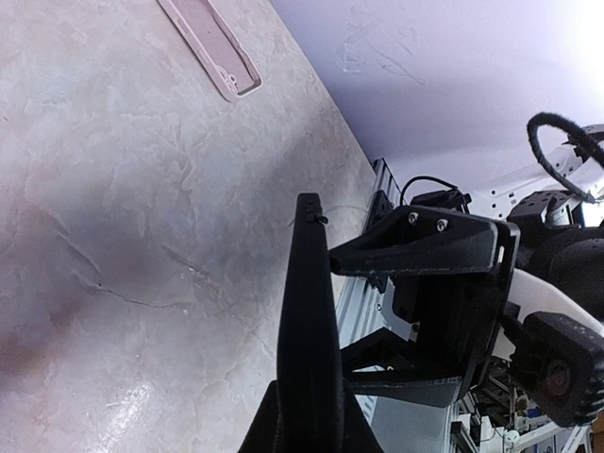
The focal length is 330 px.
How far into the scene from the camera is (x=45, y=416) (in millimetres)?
115

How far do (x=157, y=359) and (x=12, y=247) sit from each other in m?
0.11

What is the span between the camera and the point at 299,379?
0.07 metres

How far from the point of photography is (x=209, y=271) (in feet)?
0.79

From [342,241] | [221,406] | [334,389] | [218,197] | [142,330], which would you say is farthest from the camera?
[342,241]

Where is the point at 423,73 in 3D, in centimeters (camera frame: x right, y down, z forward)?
(22.4, -28.7, 55.0)

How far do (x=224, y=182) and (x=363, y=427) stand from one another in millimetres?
246

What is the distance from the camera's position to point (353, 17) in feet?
1.71

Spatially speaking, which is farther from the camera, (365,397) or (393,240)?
(365,397)

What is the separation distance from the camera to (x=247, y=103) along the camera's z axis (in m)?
0.34

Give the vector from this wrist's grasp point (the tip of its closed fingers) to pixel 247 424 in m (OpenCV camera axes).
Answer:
(-0.043, 0.099, 0.126)

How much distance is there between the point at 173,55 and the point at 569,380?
35.7cm

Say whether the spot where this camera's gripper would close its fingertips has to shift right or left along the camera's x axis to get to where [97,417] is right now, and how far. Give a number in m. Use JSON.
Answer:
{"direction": "left", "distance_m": 0.115}

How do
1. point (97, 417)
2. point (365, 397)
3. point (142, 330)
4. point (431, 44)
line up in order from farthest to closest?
point (431, 44), point (365, 397), point (142, 330), point (97, 417)

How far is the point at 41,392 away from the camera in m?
0.12

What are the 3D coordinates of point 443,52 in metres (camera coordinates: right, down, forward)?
(0.254, -0.317, 0.513)

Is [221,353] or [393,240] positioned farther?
[221,353]

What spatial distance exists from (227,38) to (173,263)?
272 millimetres

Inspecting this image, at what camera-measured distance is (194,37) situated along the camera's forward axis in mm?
279

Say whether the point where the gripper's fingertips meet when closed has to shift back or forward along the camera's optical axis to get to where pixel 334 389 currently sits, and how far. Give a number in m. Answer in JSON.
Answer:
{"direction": "back", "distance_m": 0.031}

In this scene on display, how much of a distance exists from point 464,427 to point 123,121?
0.85m

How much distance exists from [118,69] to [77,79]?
1.54 inches

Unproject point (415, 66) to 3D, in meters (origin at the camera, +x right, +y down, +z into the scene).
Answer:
(0.209, -0.298, 0.547)

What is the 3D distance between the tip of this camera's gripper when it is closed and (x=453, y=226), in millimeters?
90

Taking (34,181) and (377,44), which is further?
(377,44)

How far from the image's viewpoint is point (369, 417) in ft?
1.15

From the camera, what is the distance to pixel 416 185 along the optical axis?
2.296 ft
